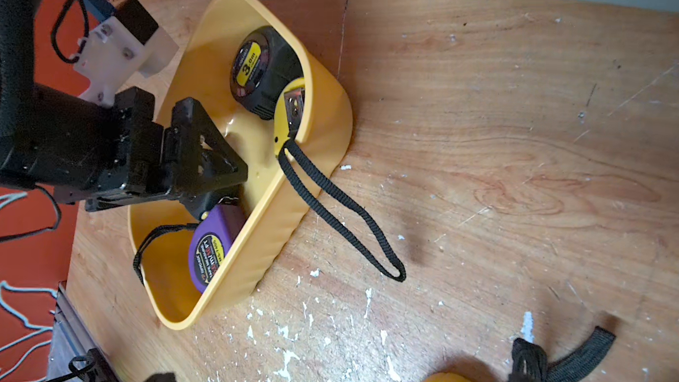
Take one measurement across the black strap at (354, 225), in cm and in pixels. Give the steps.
Physical size ~ 11.0 cm
Edges: (280, 151), (406, 277)
Size in the image = sqrt((406 - 280)**2 + (277 - 151)**2) = 178 px
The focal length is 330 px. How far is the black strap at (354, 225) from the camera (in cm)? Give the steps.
Distance from the camera = focal length * physical size / size in the image = 330 * 11.0 / 178 = 20.4 cm
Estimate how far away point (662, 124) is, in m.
0.154
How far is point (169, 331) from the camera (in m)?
0.404
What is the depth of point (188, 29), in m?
0.414
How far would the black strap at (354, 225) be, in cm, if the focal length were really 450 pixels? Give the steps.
Distance from the camera = focal length * physical size / size in the image = 450 * 11.0 / 178 = 27.8 cm
